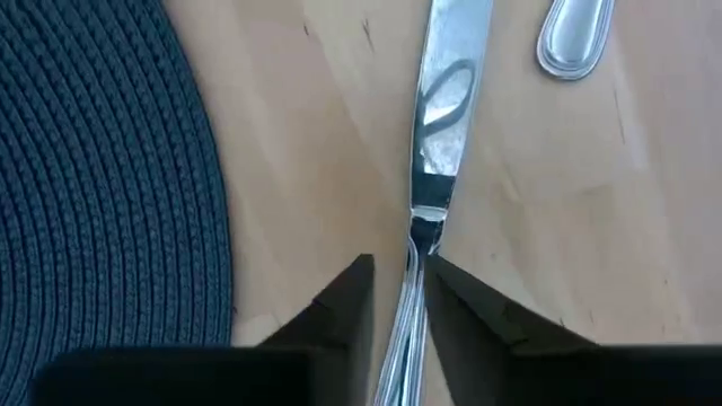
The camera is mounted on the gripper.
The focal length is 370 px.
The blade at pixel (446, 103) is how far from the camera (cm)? ~11.8 cm
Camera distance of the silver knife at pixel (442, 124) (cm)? ~11.9 cm
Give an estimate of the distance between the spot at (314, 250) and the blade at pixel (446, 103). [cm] ~6.7 cm
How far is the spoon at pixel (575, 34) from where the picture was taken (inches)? ~4.4 in
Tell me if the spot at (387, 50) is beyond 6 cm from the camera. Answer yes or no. yes
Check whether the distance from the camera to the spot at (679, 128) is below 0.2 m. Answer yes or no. yes
